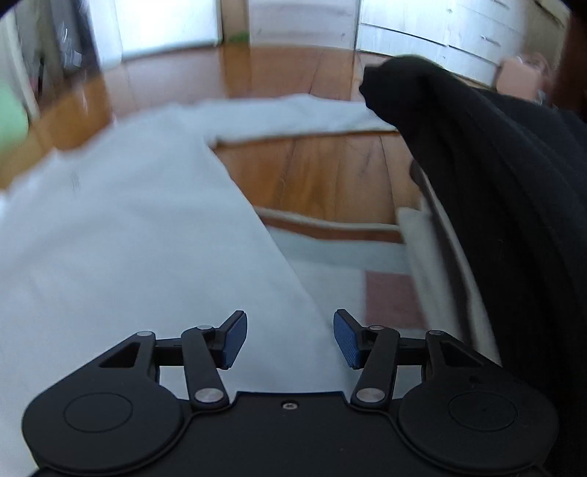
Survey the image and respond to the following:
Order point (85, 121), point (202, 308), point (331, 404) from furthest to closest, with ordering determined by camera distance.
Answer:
point (85, 121) > point (202, 308) > point (331, 404)

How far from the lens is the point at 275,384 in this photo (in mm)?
176

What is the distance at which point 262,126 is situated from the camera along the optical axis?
0.421 m

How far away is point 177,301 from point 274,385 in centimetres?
10.4

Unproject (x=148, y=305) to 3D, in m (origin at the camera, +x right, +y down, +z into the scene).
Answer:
(-0.120, 0.043, 0.203)

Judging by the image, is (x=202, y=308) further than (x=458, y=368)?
Yes

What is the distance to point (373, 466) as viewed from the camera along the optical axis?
35 millimetres

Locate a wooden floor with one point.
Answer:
(323, 176)

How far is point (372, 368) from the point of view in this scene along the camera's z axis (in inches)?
2.64

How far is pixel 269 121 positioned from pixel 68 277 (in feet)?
1.299

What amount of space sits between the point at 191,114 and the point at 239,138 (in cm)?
14.4

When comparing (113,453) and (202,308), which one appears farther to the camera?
(202,308)

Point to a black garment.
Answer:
[495, 184]

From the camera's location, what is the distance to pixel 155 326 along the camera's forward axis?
19.3 centimetres

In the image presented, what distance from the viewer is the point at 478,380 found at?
5.3 cm

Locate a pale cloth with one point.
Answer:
(341, 272)

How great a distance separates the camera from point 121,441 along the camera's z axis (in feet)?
0.114

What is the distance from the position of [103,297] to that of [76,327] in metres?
0.041

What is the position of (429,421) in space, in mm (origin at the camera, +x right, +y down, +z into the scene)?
(29, 34, 43)

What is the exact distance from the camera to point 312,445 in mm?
41
